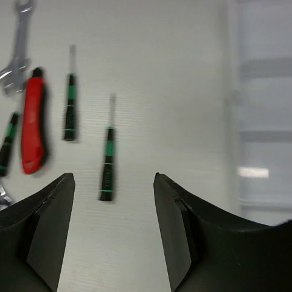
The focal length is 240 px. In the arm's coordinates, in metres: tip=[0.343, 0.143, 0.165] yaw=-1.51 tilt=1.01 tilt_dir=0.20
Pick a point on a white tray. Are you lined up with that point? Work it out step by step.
White tray: pixel (270, 100)
Going straight down, the gripper lands at: (143, 178)
Offset right in the picture ≈ 0.154 m
Offset up in the picture ≈ 0.091 m
Picture right, in the arm's axes = (cos(yaw), sin(yaw)) = (cos(-1.51), sin(-1.51)) = (0.061, -0.998)
Picture up, in the arm's axes = (-sin(yaw), cos(yaw)) = (0.998, 0.061)
Move = offset right × picture right + offset up × picture up = 0.154 × (0.061, -0.998) + 0.091 × (0.998, 0.061) = (0.100, -0.148) m
Target = tip + move = (0.343, 0.143) + (0.100, -0.148) = (0.443, -0.005) m
Distance to move = √(0.100² + (-0.148)²) = 0.179 m
Lined up (within 0.02 m)? 0.179 ≥ 0.02, so no
